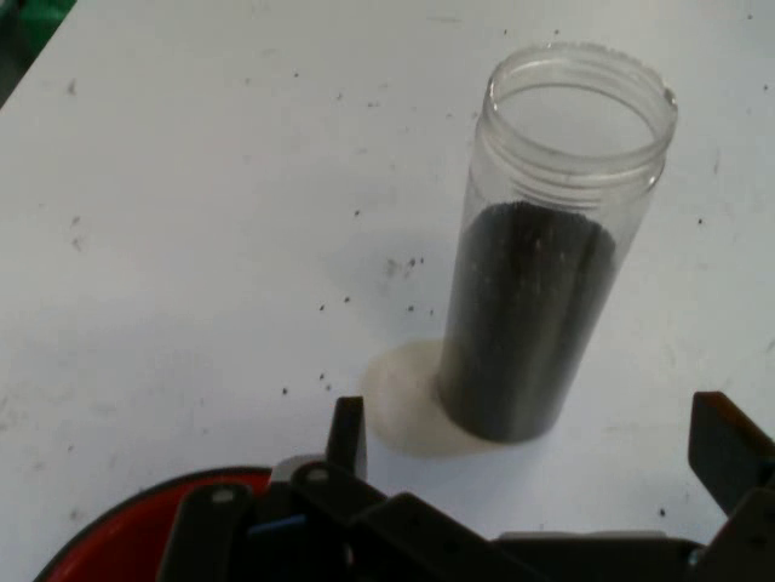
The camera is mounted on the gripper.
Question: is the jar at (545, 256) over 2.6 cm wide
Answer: yes

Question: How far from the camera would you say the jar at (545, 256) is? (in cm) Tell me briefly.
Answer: The distance between the lens and the jar at (545, 256) is 25.0 cm.

